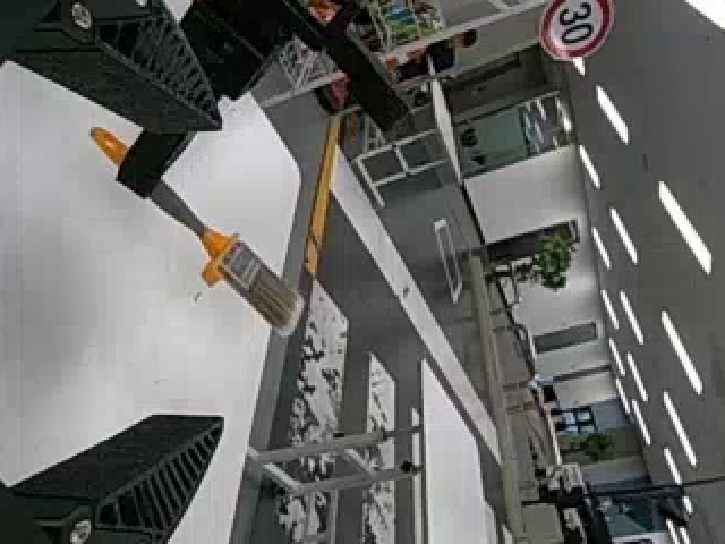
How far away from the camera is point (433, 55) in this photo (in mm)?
3994

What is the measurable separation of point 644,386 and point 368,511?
8.189 meters

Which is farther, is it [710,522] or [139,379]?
[710,522]

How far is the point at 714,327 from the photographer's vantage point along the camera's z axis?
4.874 meters

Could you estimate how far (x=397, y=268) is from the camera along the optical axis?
4.136 m

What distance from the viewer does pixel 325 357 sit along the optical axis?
8.241 ft

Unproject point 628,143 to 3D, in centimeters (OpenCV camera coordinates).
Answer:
(343.4, -165.6, 604.9)

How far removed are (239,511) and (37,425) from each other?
1450 millimetres

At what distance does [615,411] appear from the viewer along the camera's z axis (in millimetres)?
11758

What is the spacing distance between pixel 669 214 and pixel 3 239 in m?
6.183

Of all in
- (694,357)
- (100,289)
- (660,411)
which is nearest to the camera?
(100,289)

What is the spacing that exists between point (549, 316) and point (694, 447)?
3.579 metres

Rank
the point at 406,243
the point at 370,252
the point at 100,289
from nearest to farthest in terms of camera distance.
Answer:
the point at 100,289 < the point at 370,252 < the point at 406,243

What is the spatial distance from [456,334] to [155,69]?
575.3cm

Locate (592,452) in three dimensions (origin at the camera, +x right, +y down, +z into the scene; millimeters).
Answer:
(5778, 4535, 11888)

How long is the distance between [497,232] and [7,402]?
932.9 centimetres

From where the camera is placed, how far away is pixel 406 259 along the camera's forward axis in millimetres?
4510

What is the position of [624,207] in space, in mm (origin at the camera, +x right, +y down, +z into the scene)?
(3905, -967, 7017)

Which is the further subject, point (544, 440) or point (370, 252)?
point (544, 440)

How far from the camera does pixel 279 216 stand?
83.2cm

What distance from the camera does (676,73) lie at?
4.254m

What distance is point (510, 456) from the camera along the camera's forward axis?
6.298 m

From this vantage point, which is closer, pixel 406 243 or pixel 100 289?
pixel 100 289
